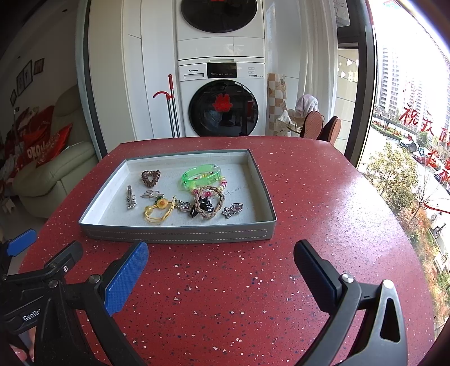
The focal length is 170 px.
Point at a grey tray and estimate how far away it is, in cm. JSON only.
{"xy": [180, 235], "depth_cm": 20.8}
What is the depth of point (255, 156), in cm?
41.6
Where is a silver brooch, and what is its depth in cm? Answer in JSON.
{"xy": [233, 210], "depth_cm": 25.6}
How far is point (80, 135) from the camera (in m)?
0.98
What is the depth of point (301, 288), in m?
0.16
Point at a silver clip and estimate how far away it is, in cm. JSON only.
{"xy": [131, 197], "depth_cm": 28.7}
